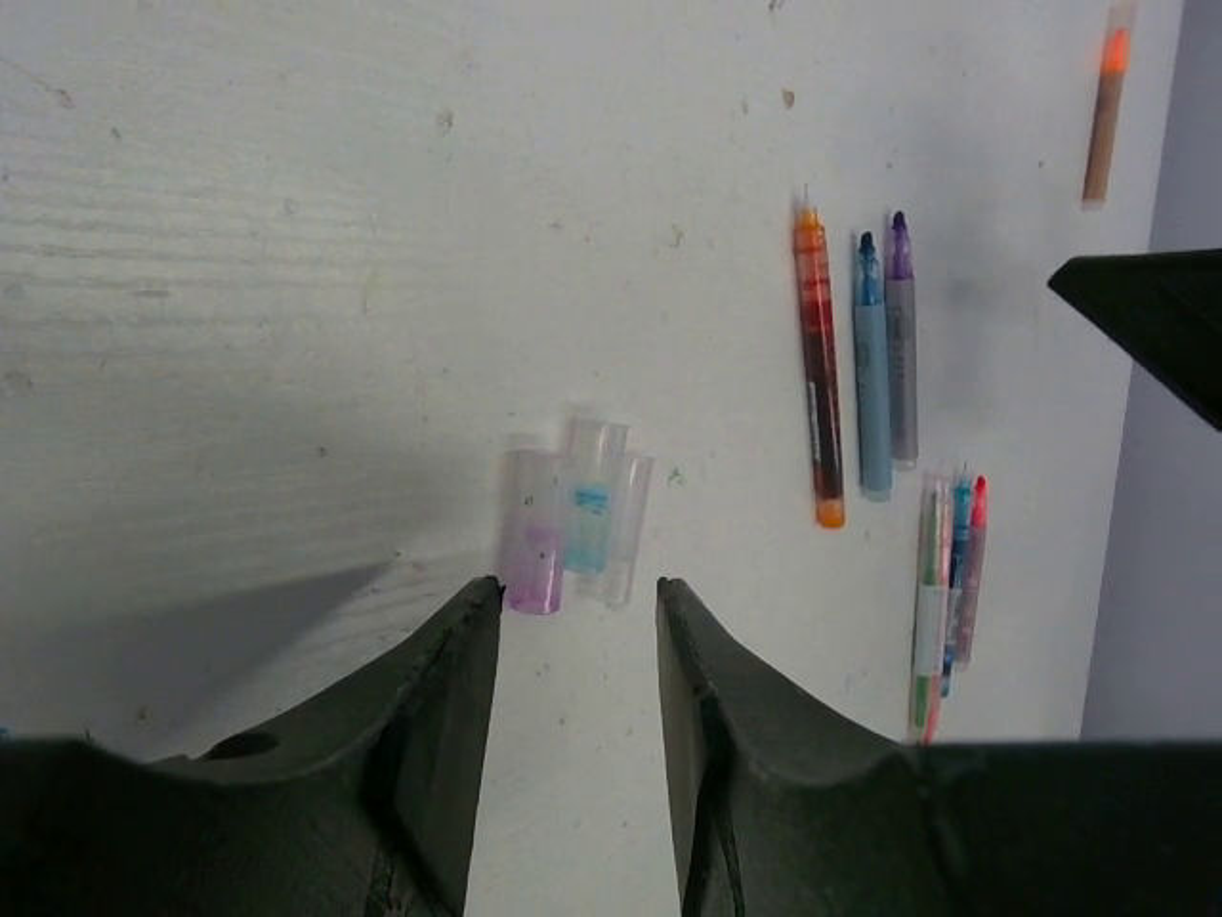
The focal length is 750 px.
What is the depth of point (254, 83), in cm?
12.6
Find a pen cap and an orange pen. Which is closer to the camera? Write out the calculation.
Pen cap: at (531, 553), depth ≈ 18.4 cm
Orange pen: at (808, 230), depth ≈ 24.2 cm
Comparison: 18.4 < 24.2
Closer to the camera: pen cap
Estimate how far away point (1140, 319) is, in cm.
26.6
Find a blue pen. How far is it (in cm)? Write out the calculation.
Position in the image: (867, 314)
Endpoints: (867, 232), (877, 501)
Span in pixels = sqrt((877 - 867)^2 + (501 - 232)^2) = 269 px
True span ≈ 10.7 cm
Distance = focal length * true span / span in pixels = 750 * 10.7 / 269 = 29.8 cm
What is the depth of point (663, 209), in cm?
20.0
